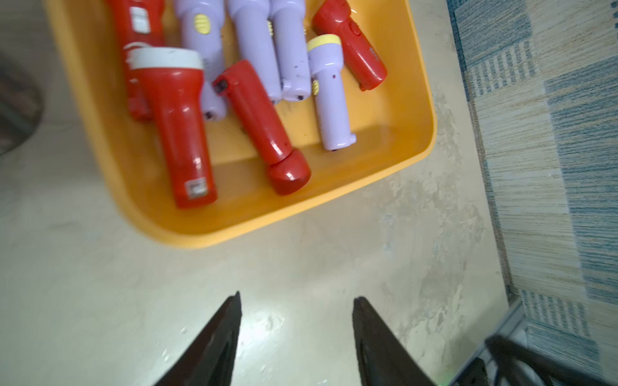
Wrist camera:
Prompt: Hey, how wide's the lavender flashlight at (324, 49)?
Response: 1.4in

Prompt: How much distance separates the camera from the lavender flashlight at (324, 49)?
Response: 9.4in

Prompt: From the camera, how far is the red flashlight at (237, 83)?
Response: 7.2in

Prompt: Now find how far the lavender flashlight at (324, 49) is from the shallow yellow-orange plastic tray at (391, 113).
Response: 5.9in

